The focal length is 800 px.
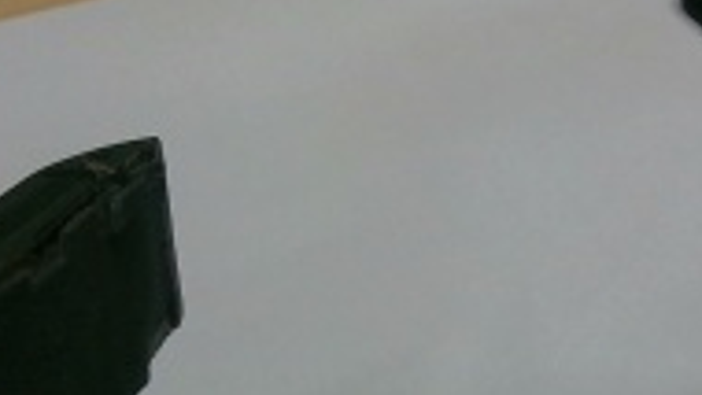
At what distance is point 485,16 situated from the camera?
341mm

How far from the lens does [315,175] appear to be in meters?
0.286

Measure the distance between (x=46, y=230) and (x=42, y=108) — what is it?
274mm

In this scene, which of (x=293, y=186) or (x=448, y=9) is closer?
(x=293, y=186)

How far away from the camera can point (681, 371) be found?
0.694 feet

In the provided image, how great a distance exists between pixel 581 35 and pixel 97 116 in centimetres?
19.4

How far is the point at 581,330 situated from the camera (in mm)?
226

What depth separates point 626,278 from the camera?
0.236m

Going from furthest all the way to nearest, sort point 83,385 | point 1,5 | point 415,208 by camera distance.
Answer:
1. point 1,5
2. point 415,208
3. point 83,385

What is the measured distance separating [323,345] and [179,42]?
0.172 metres

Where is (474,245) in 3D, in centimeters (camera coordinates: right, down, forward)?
(4.0, 1.5, 25.4)

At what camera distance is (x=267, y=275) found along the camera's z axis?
0.257 metres

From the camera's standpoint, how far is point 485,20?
340mm

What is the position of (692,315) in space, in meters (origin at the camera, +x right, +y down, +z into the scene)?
(0.099, 0.035, 0.223)

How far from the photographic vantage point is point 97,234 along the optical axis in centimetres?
8.1

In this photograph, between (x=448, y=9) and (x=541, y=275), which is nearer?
(x=541, y=275)

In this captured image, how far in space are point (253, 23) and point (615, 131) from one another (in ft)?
0.544

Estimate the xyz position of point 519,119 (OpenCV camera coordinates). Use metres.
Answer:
(0.063, -0.029, 0.293)

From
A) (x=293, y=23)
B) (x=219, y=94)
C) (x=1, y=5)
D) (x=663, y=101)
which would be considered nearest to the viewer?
(x=663, y=101)

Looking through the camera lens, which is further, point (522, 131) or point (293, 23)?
point (293, 23)

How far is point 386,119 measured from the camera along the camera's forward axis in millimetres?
302

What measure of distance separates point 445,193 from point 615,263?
62 millimetres

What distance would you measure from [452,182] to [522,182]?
2.4 cm
